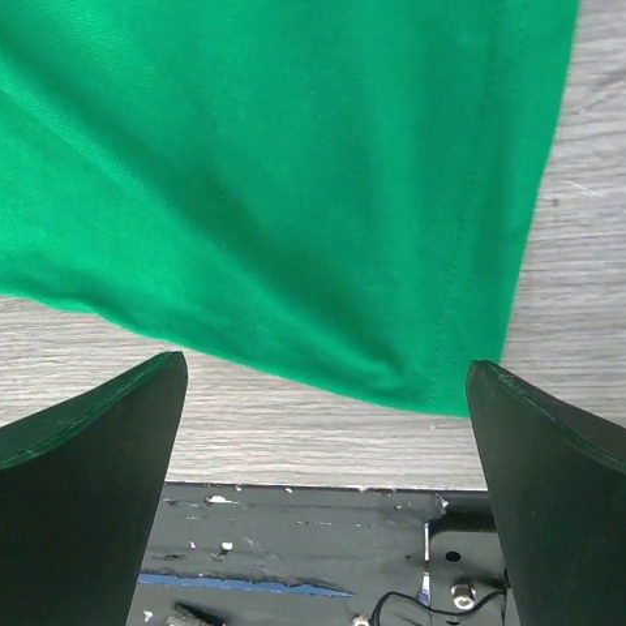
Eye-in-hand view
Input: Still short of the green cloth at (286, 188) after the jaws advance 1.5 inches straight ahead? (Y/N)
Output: Y
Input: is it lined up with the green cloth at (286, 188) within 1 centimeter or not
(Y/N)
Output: N
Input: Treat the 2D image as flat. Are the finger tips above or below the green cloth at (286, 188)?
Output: below
